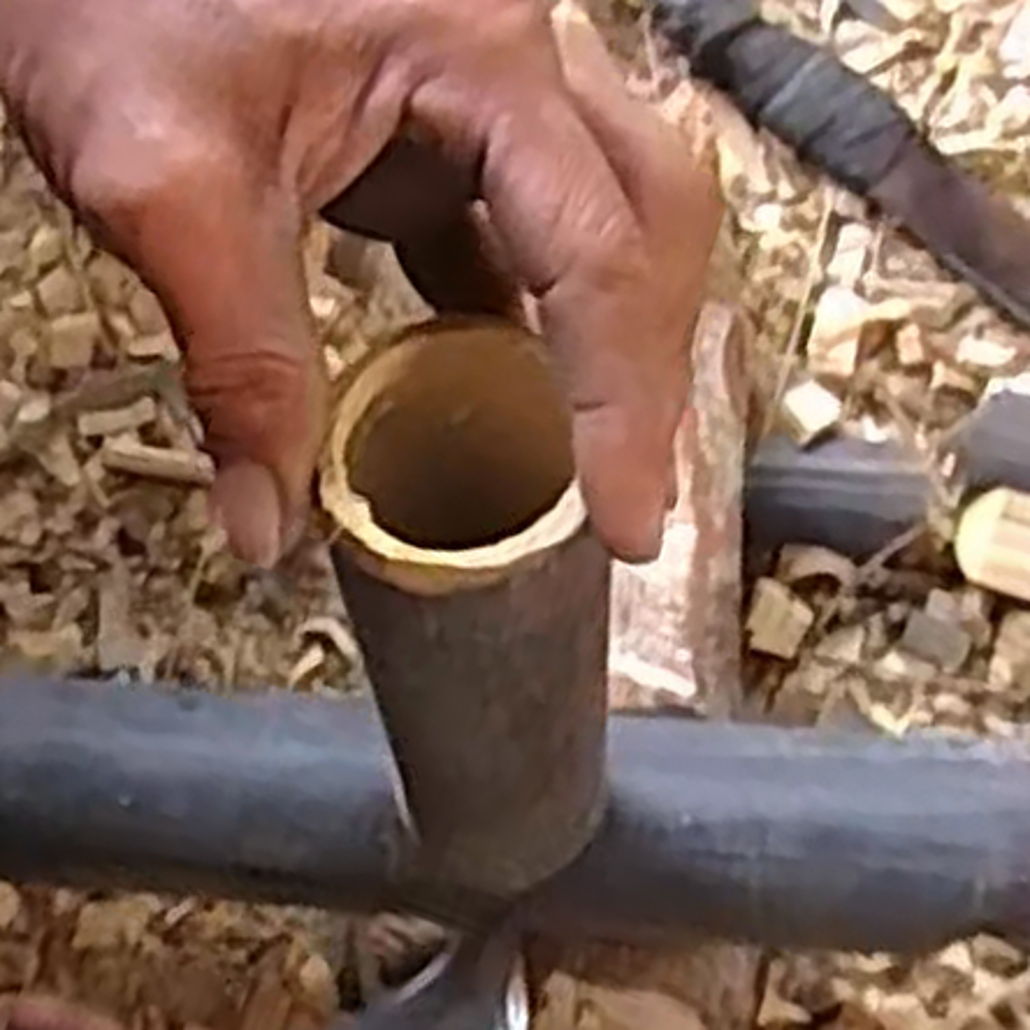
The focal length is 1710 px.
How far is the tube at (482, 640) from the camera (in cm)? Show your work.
Edges: (402, 328), (555, 876)
Actual span ≈ 13.0 cm
Span in the image = √((555 − 402)² + (876 − 328)²) = 569 px
Depth = focal length × actual span ÷ span in the image = 1710 × 13.0 ÷ 569 = 39.1 cm
